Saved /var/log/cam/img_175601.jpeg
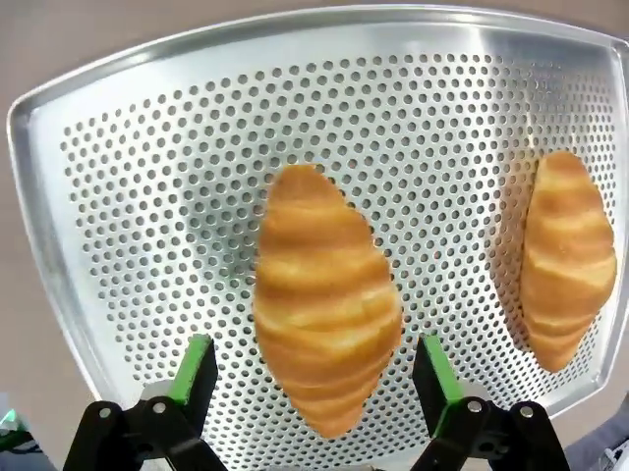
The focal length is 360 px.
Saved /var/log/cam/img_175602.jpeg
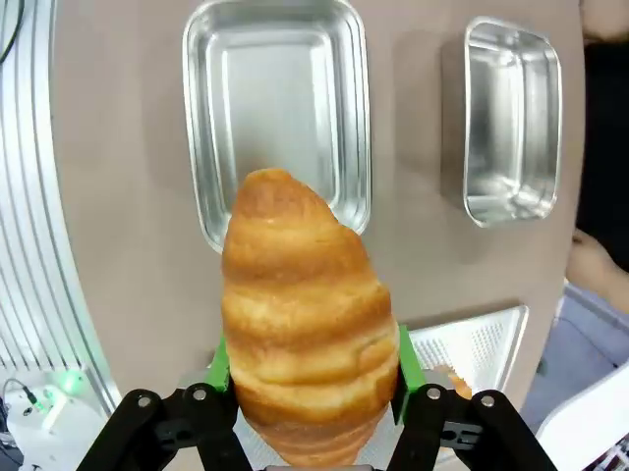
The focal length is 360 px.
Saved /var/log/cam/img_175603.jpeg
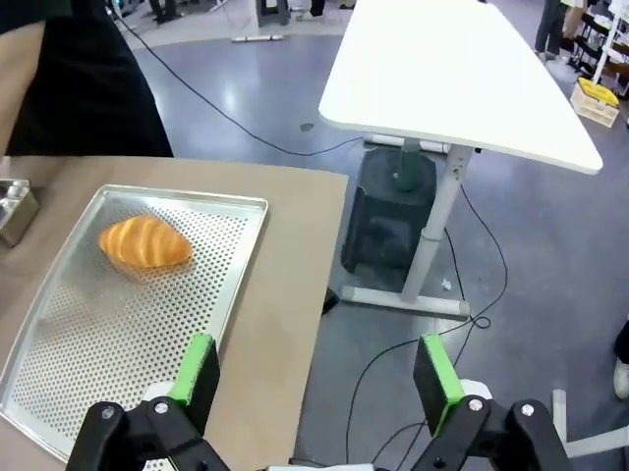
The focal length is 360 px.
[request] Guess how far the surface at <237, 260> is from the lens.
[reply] 43.9 cm
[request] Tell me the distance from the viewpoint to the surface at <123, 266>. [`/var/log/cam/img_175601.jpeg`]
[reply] 16.9 cm
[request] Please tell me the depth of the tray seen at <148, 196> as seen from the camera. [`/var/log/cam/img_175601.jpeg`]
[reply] 16.1 cm
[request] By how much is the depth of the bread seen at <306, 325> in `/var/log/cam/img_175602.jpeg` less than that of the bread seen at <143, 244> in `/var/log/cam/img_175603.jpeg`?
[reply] 31.4 cm
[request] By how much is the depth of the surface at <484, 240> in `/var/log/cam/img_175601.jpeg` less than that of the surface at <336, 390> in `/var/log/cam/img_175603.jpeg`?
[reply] 99.0 cm
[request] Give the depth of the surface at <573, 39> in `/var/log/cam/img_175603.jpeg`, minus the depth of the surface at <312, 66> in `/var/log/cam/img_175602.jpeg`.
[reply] 221.0 cm
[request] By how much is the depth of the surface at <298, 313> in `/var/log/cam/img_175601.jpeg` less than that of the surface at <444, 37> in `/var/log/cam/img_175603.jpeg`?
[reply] 73.3 cm
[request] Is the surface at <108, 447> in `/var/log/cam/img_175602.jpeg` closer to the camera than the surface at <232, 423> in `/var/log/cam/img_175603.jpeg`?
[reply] yes
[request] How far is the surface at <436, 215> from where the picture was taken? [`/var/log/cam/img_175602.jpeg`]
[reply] 34.7 cm
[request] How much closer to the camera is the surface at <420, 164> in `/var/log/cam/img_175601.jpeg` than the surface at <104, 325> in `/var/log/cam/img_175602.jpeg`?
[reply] 13.7 cm
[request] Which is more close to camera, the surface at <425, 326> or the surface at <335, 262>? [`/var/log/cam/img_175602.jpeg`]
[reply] the surface at <335, 262>
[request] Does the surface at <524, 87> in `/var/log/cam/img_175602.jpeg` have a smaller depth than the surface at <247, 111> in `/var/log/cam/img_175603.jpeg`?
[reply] yes
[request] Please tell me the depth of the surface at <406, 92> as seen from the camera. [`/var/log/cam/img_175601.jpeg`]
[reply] 16.2 cm
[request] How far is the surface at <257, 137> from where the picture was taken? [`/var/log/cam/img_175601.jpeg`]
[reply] 16.0 cm
